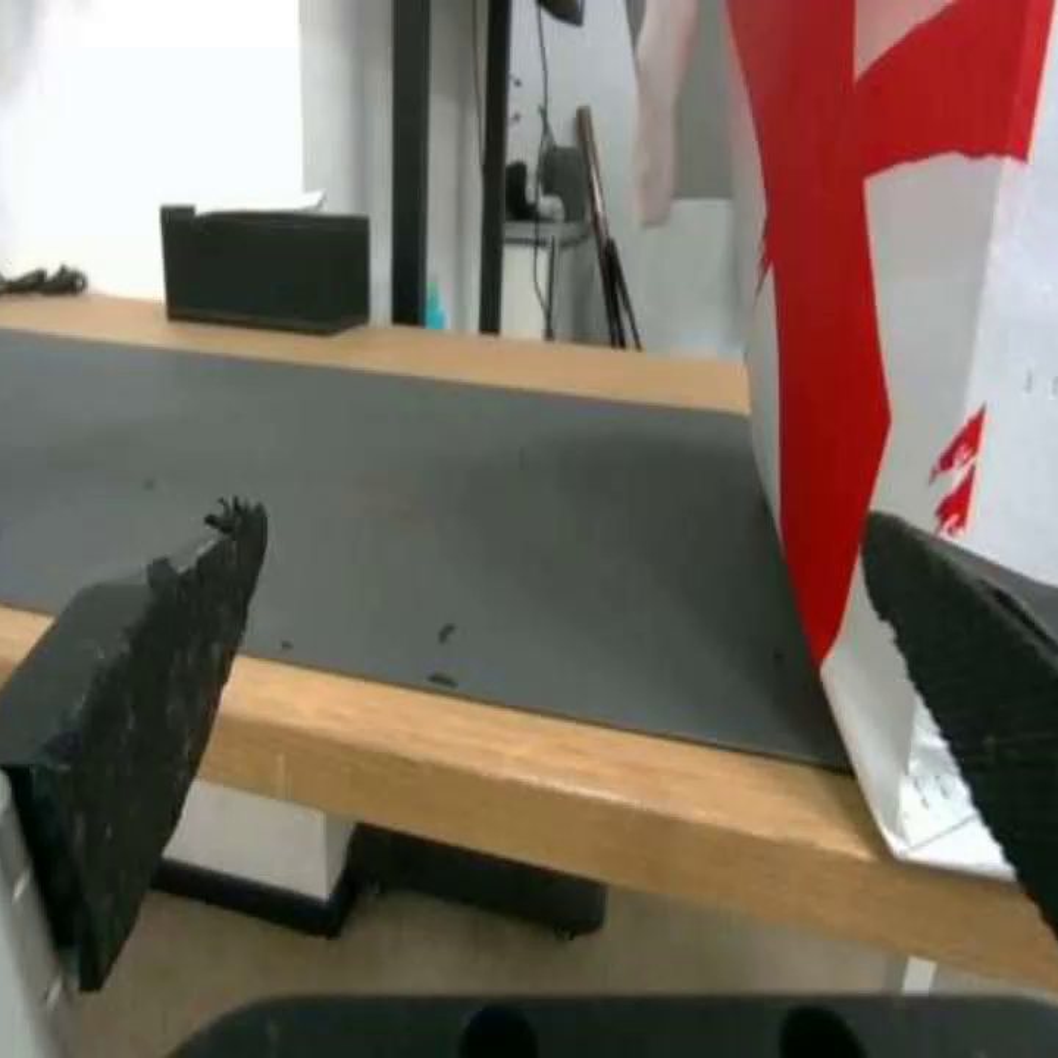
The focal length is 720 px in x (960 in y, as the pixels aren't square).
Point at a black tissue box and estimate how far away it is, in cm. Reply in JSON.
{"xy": [249, 269], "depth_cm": 78.4}
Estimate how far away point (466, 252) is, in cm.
150.8
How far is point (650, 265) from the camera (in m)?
2.90
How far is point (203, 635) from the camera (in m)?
0.11
